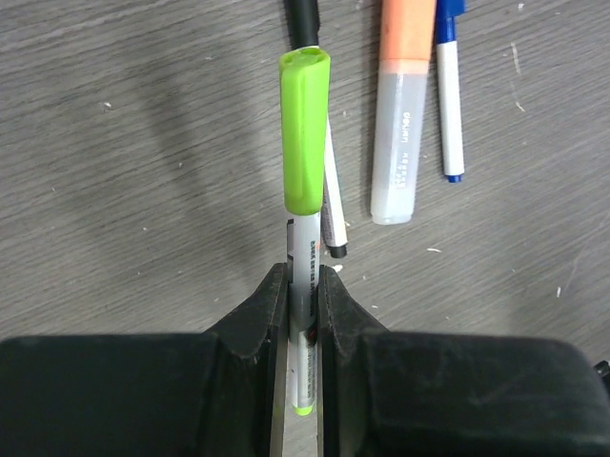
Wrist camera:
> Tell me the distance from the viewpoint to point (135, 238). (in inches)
That's 6.5 inches.
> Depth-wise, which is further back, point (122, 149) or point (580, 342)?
Point (580, 342) is further.
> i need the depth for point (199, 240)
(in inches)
That's 6.8 inches.
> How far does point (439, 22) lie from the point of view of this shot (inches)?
About 6.8 inches from the camera.
